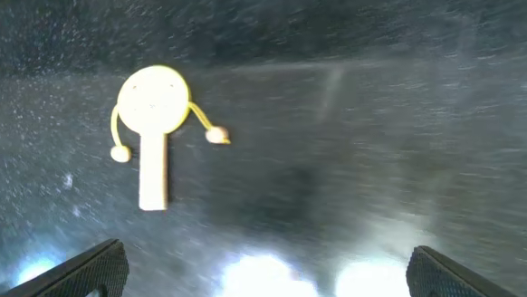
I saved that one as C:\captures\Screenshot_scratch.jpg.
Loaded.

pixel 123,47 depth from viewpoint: 22.7 centimeters
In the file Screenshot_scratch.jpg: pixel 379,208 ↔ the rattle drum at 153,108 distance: 16.6 centimeters
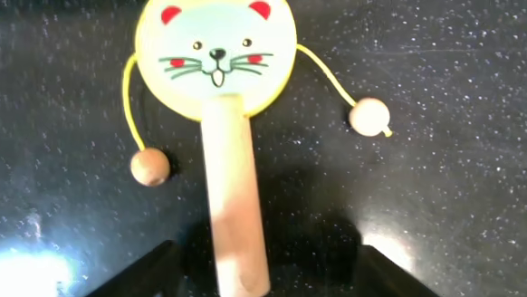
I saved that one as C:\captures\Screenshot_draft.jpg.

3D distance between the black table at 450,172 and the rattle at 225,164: 7.1 centimeters
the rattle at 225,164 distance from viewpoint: 7.9 centimeters
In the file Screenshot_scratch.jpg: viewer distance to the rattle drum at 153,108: 20.2 centimeters
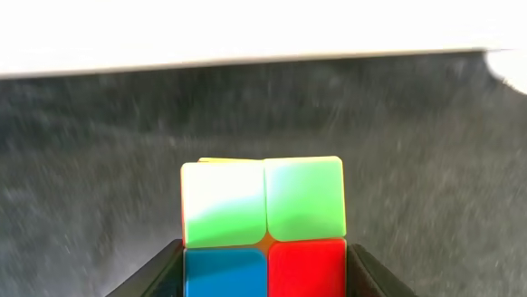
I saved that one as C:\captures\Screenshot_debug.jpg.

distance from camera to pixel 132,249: 22.1 centimeters
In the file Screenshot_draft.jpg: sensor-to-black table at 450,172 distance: 9.2 centimeters
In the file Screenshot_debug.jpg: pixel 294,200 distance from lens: 8.7 centimeters
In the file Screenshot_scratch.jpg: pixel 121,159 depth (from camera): 20.6 centimeters
